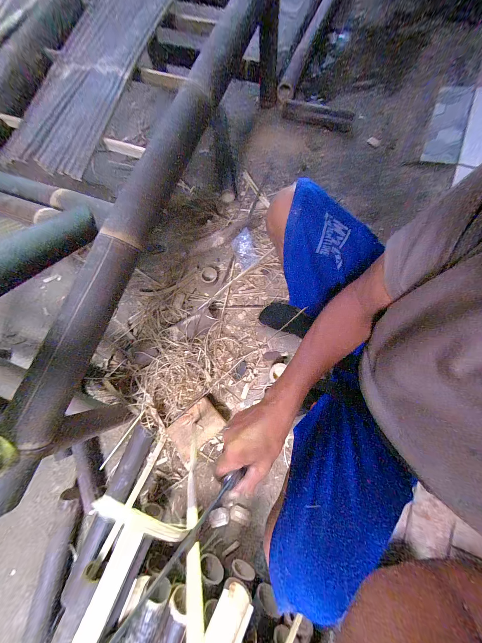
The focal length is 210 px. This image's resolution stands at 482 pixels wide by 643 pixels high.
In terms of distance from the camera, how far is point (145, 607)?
1.449 ft

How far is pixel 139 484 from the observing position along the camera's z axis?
0.638m

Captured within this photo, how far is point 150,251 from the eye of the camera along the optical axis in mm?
790

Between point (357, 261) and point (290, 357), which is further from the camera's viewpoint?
point (290, 357)

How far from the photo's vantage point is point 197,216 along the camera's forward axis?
31.62 inches

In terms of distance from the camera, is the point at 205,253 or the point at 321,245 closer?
the point at 321,245

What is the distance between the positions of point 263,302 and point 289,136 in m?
0.689

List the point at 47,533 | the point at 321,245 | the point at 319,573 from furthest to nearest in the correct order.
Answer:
the point at 47,533 > the point at 321,245 > the point at 319,573

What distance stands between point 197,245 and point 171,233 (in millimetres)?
124

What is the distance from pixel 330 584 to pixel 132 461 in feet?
1.855

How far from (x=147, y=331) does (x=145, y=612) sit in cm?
65.8

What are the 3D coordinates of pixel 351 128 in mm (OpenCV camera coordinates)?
(394, -687, 731)

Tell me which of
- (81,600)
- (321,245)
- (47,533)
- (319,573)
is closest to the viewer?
(319,573)

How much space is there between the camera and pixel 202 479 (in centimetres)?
64.6

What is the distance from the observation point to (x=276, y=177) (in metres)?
0.839

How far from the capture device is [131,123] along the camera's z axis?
0.849 metres

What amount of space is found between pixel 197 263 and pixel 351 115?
0.720 meters

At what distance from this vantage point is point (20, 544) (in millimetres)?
629

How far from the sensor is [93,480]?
2.064ft

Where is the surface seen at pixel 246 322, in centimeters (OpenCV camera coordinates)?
(2.1, 0.5, 73.7)

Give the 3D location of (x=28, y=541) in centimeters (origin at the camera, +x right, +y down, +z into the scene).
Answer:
(-65.0, 67.4, 62.9)

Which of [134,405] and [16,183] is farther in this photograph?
[134,405]

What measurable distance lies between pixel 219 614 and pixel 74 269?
1.058 metres
